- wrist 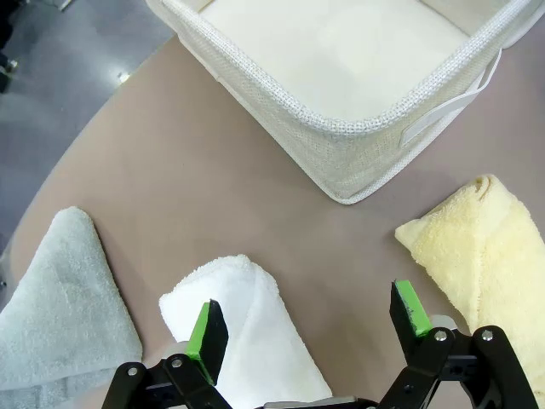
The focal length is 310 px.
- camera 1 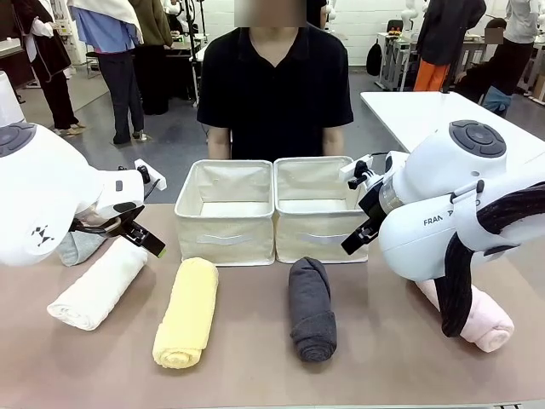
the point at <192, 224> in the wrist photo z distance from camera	27.3 centimetres
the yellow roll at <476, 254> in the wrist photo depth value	15.0 centimetres
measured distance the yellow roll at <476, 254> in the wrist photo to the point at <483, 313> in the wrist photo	4.0 centimetres
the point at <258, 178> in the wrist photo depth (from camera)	26.2 centimetres
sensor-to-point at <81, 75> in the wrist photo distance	156.4 centimetres
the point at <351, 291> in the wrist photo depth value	23.2 centimetres
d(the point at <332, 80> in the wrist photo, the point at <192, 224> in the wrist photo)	17.8 centimetres
